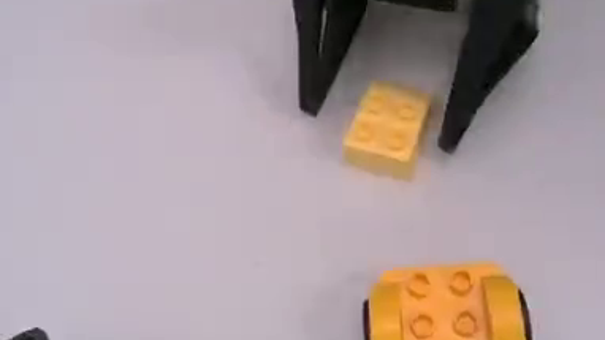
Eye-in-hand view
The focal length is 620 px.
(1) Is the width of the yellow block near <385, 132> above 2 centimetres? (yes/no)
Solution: Yes
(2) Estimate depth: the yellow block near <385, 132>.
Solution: It's roughly 28.6 centimetres from the lens.
